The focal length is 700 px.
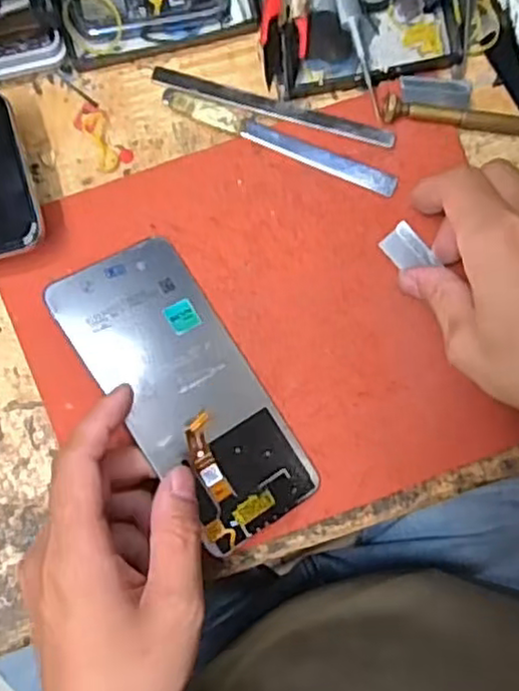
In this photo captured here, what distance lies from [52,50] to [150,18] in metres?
0.052

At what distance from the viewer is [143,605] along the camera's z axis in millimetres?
284

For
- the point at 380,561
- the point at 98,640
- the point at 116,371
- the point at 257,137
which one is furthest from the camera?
the point at 380,561

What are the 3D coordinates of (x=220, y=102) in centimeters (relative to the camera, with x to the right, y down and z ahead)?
(-2.0, -12.4, 38.2)

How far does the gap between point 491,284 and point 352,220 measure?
103 millimetres

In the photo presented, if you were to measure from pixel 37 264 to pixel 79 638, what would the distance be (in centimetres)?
19.2

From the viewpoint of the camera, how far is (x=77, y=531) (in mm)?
281

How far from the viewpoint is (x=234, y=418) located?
1.174ft

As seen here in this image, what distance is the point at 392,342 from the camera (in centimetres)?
37.2

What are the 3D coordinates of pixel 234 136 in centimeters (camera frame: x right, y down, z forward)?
(-1.3, -10.7, 38.1)

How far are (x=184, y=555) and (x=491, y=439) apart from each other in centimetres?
18.0

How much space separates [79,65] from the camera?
387 mm

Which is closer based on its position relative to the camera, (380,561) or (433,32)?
(433,32)

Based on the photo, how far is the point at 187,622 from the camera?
0.289 m

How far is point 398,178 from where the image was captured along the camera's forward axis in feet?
1.248

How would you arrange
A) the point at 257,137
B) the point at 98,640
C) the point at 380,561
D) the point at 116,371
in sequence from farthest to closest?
1. the point at 380,561
2. the point at 257,137
3. the point at 116,371
4. the point at 98,640

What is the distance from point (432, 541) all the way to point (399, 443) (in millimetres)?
185

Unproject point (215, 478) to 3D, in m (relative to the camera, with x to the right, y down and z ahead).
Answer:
(-0.022, 0.068, 0.342)

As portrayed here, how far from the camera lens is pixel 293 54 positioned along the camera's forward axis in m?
0.373

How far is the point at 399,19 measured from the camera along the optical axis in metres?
0.387

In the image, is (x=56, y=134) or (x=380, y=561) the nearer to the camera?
(x=56, y=134)

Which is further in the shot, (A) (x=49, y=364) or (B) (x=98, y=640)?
(A) (x=49, y=364)

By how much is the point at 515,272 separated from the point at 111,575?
8.26 inches
